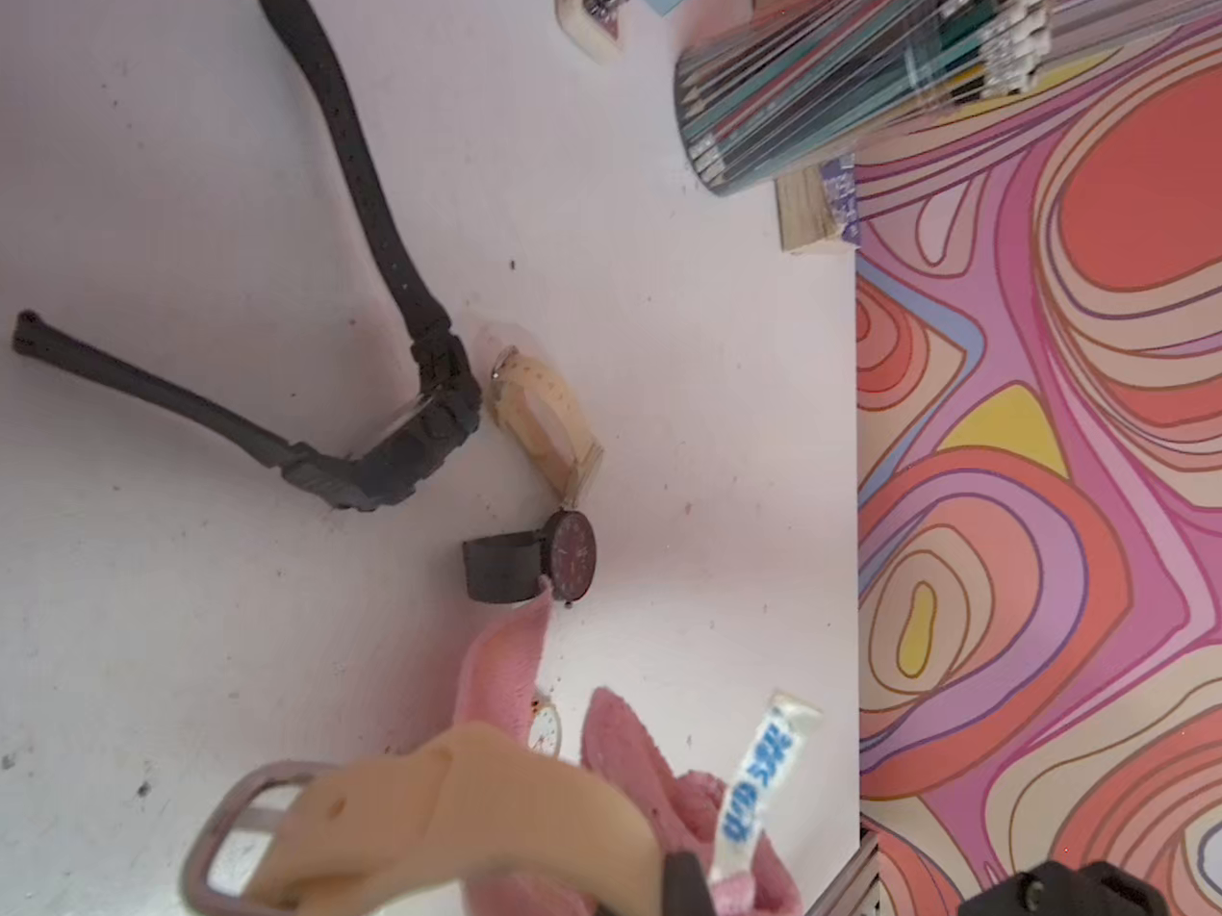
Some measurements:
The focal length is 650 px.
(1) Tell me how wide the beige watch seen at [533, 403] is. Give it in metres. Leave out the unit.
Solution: 0.03
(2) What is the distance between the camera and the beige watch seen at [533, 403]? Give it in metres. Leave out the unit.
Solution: 0.28
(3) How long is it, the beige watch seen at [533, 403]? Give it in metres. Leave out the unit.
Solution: 0.06
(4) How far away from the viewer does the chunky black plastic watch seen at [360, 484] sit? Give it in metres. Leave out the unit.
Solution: 0.19
